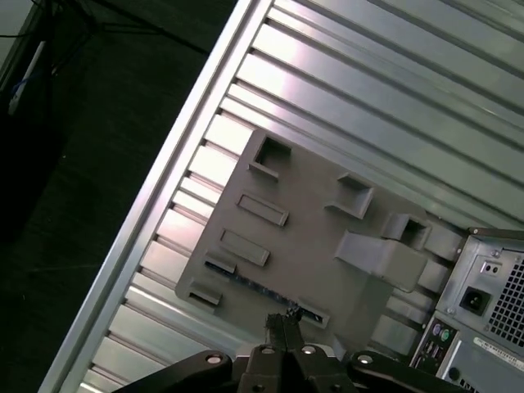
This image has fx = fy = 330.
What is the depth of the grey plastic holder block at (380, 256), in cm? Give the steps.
Physical size ≈ 2.7 cm
Edges: (372, 274), (389, 240)
Apparent size = sqrt((389 - 372)^2 + (274 - 240)^2) = 38 px
Depth = focal length * physical size / apparent size = 330 * 2.7 / 38 = 23.4 cm
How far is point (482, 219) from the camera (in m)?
0.369
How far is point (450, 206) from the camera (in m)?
0.369
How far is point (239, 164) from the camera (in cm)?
36.1
